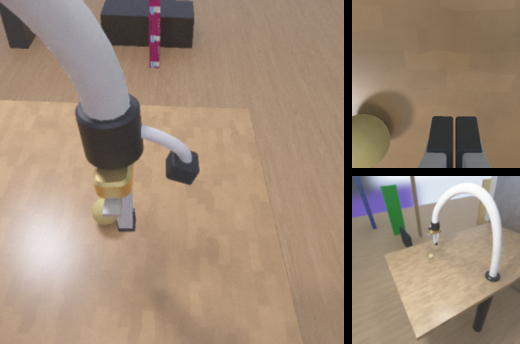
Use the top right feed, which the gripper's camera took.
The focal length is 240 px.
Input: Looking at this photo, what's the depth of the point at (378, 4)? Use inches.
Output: Looks like 7.0 in.
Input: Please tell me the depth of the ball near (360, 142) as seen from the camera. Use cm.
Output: Maybe 17.2 cm.
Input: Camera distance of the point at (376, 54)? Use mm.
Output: About 191 mm from the camera.
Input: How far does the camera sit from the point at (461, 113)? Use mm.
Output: It's roughly 202 mm from the lens.
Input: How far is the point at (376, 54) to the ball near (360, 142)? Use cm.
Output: Close to 6.7 cm.
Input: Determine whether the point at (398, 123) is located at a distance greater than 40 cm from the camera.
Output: No.
